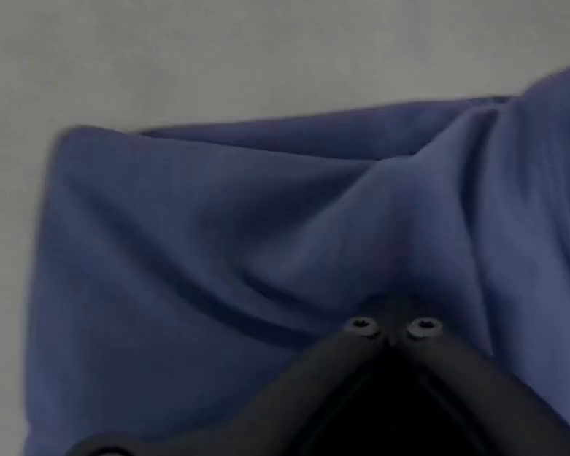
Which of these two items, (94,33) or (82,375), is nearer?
(82,375)

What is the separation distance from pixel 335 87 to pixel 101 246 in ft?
0.358

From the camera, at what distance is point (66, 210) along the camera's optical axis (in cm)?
13.6

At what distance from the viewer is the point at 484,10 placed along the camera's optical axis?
0.576ft

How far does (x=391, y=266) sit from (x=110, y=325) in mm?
86

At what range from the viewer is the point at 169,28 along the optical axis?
0.182 metres

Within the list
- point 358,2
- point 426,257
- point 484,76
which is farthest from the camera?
point 358,2

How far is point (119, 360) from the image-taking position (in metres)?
0.119

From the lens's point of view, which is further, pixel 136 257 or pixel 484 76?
pixel 484 76

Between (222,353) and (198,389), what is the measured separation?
13mm

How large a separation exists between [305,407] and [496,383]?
36 millimetres

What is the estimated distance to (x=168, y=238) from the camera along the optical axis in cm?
12.9

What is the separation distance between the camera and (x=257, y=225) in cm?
13.0

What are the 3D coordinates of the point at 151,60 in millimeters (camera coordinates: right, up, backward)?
(-64, 72, -175)

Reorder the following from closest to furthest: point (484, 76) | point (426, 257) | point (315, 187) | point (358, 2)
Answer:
point (426, 257)
point (315, 187)
point (484, 76)
point (358, 2)

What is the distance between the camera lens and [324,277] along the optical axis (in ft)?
0.384

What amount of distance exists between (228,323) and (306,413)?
0.054 metres

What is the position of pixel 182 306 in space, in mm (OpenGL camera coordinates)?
(-32, -25, -126)

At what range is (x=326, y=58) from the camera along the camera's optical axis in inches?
6.68

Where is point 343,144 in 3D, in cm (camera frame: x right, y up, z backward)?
(2.1, 3.0, -14.6)

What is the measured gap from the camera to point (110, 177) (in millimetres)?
136

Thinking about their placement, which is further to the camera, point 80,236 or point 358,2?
point 358,2

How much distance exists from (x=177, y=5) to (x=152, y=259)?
0.133 metres
